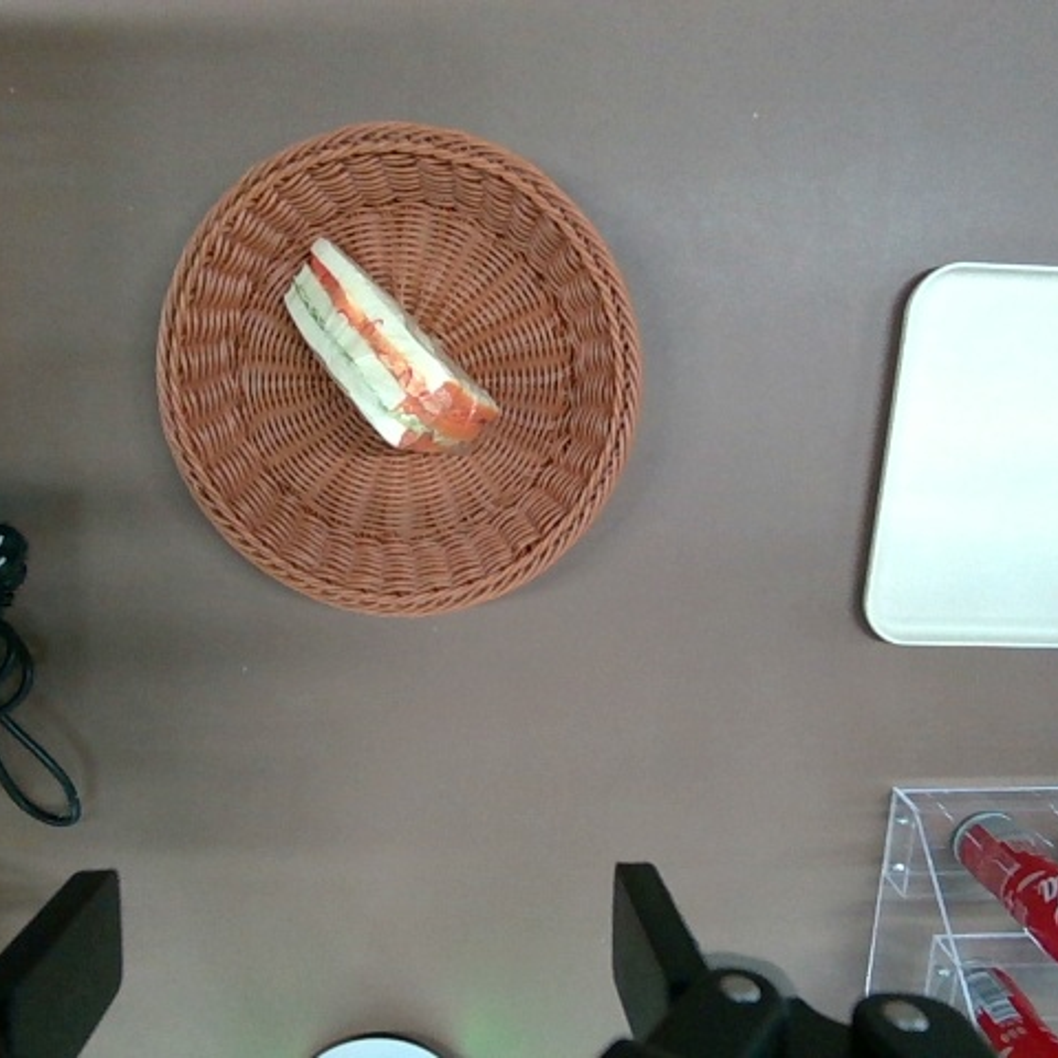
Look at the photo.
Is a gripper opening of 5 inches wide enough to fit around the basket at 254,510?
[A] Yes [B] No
B
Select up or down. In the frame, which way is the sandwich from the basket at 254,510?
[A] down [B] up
B
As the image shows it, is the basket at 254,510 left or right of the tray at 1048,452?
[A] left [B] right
A
